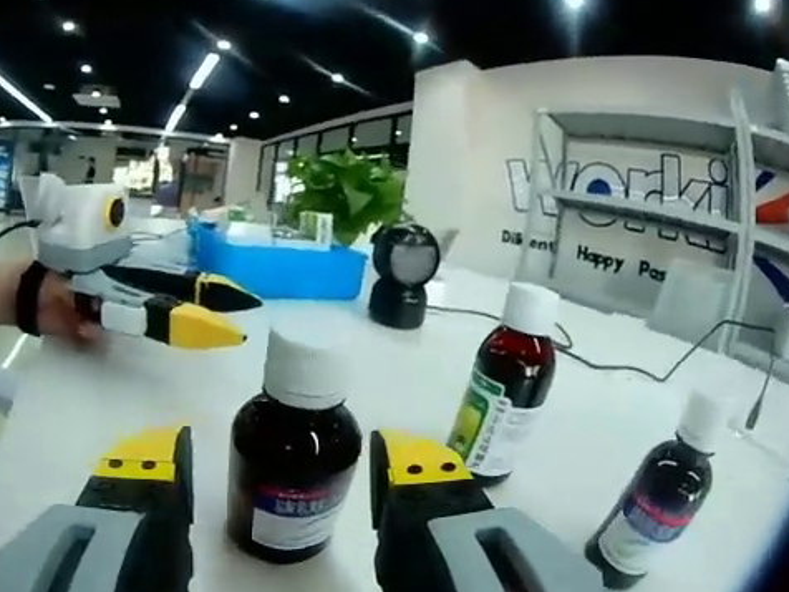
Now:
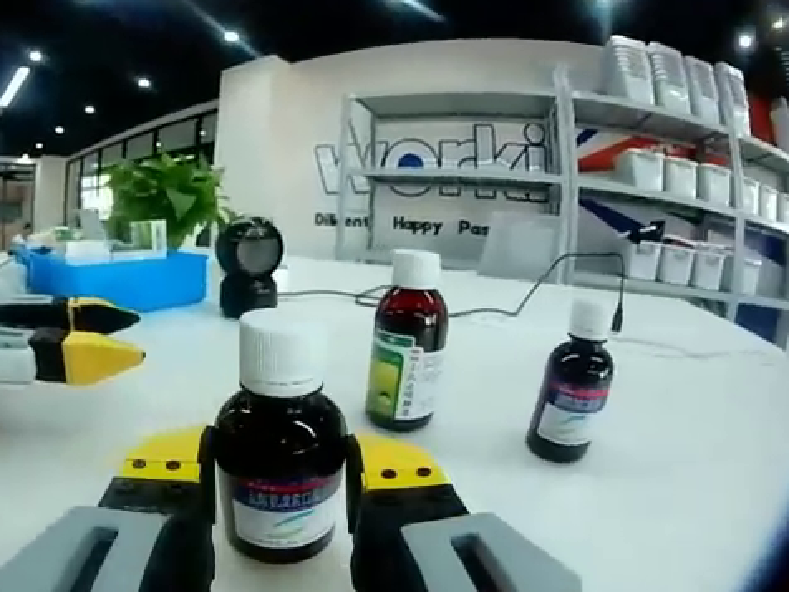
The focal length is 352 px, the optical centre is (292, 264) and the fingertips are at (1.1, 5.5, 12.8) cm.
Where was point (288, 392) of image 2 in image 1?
[304, 403]
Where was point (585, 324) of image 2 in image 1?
[696, 426]
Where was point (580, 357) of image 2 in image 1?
[677, 467]
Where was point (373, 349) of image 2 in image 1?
[468, 387]
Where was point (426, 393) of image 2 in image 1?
[503, 452]
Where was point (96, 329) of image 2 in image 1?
[213, 305]
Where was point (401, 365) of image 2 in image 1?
[485, 414]
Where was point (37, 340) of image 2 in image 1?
[152, 304]
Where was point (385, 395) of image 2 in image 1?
[461, 441]
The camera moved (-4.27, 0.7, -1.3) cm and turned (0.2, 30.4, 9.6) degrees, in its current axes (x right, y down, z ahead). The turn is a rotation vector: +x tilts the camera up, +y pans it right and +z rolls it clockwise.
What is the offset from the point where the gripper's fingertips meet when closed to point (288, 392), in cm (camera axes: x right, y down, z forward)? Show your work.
Match in image 1: (304, 403)
Lens distortion: small
With the camera's turn undone = (304, 403) rotated by (-0.2, -30.4, -9.6) degrees = (130, 433)
Disparity in x = 130 - 288 = -158 px
Pixels from centre = 130 - 292 = -162 px
Depth = (focal length * move right - pixels from centre * move ahead) / disparity = (352 * (-4.27) - (-162) * (-1.3)) / (-158) = (-1503.04 - 210.6) / (-158) = -1713.64 / (-158) = 10.8 cm
Right of the camera ~ -0.1 cm
Down from the camera ~ 4.1 cm
From the fingertips = (right, down, depth) - fingertips = (-0.1, 4.1, 10.8) - (1.1, 5.5, 12.8) = (-1.2, -1.4, -2.0) cm
Would closing now pinch that exact spot? maybe
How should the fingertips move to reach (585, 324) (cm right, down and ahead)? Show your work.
Match in image 1: (696, 426)
Lens distortion: too large to triangulate
Depth by eye ~ 14.3 cm
Right of the camera ~ 16.3 cm
Down from the camera ~ 3.3 cm
From the fingertips = (right, down, depth) - fingertips = (16.3, 3.3, 14.3) - (1.1, 5.5, 12.8) = (15.2, -2.2, 1.5) cm
Would closing now pinch that exact spot? no
